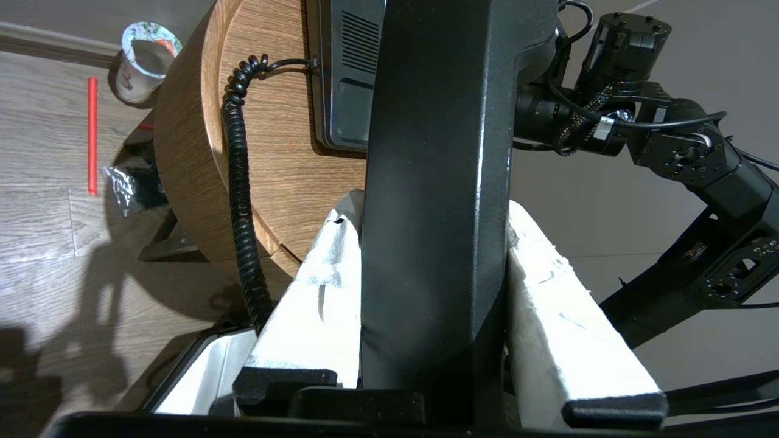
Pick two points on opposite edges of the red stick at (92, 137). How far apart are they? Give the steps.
True size ≈ 23.4 cm
Endpoints: (92, 78), (92, 194)
Apparent size = 194 - 78 = 116 px
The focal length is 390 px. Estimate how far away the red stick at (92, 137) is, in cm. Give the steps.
Distance from the camera = focal length · true size / apparent size = 390 · 23.4 / 116 = 78.7 cm
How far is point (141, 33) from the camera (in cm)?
66.2
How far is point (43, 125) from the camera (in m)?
0.701
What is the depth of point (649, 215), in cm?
80.5
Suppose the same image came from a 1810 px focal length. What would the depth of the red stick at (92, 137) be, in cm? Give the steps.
Distance from the camera = focal length · true size / apparent size = 1810 · 23.4 / 116 = 365.1 cm
